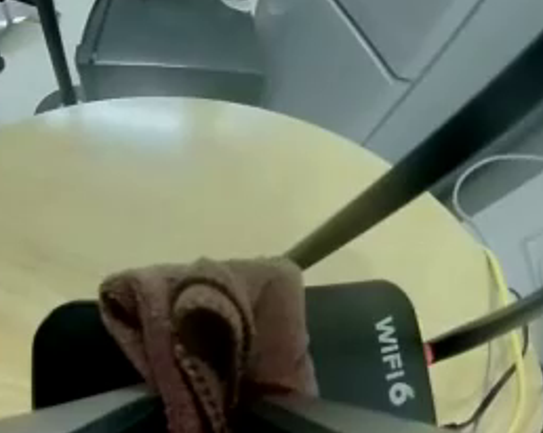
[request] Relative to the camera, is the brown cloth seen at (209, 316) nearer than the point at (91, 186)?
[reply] yes
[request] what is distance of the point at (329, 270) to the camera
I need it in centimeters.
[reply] Looks like 20.3 centimeters.
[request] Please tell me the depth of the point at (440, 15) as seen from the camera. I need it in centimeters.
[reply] Depth: 31.0 centimeters.
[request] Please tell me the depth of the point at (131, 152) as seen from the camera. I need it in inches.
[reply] Close to 7.6 inches.
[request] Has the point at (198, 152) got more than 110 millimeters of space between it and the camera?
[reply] yes
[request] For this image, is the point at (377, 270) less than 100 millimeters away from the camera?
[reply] no
